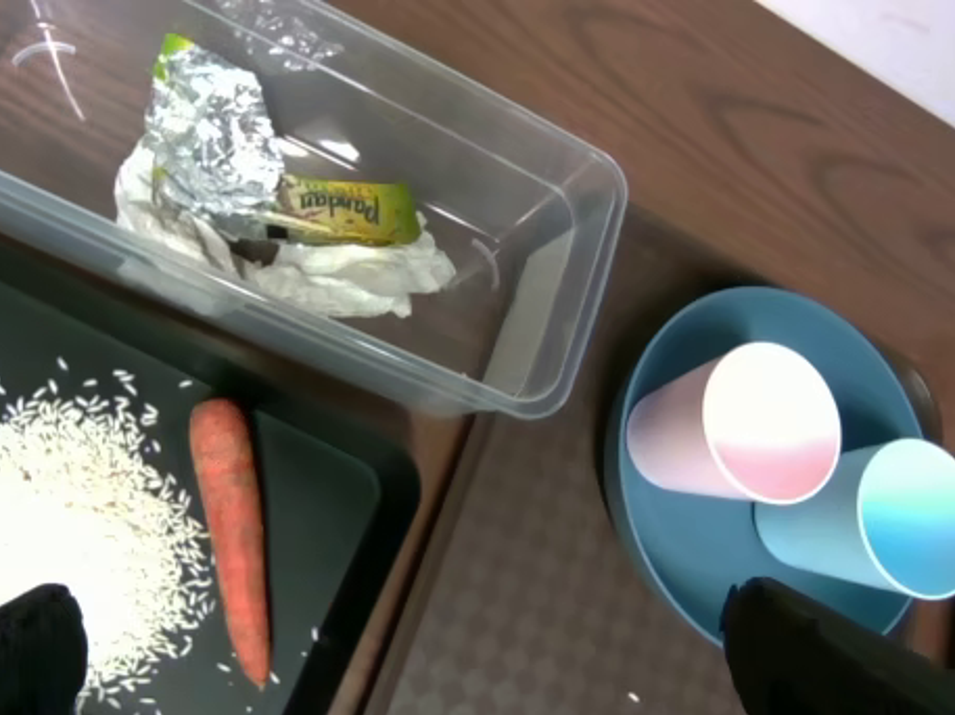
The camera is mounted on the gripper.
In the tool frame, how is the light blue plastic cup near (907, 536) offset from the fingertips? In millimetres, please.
right: 265 millimetres, then down: 157 millimetres, then forward: 209 millimetres

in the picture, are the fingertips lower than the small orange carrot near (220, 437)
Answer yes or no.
yes

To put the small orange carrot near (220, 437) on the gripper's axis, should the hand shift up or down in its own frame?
down

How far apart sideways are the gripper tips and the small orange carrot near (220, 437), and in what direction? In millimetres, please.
left: 81 millimetres

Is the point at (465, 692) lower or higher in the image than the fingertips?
lower

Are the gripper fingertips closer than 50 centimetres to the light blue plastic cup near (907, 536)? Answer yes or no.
yes

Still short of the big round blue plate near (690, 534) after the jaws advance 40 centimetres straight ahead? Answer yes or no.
no

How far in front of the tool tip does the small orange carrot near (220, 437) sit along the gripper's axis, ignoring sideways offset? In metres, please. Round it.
about 0.19 metres

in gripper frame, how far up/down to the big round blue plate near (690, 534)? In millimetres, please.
down: 179 millimetres

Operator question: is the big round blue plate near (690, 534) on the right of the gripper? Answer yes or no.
yes

